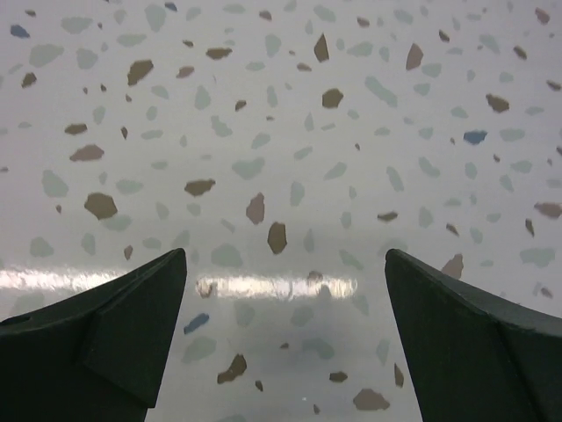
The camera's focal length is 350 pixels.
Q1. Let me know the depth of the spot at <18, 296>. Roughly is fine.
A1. 8 in

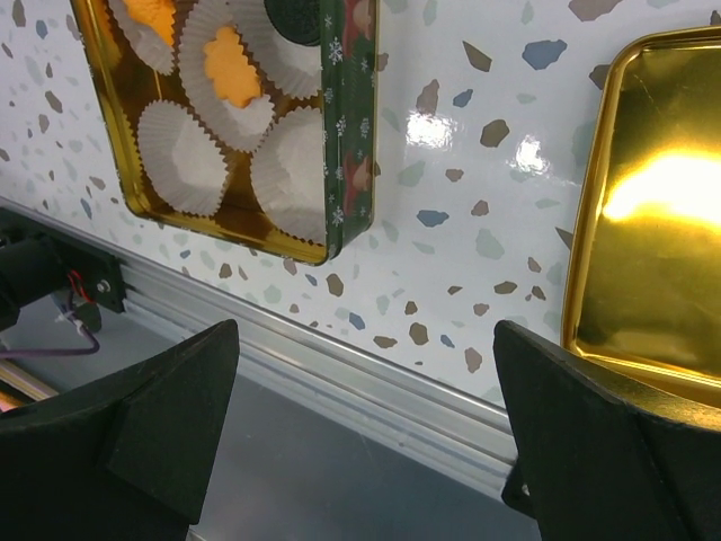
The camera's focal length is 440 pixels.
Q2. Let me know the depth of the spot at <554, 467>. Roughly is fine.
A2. 4 in

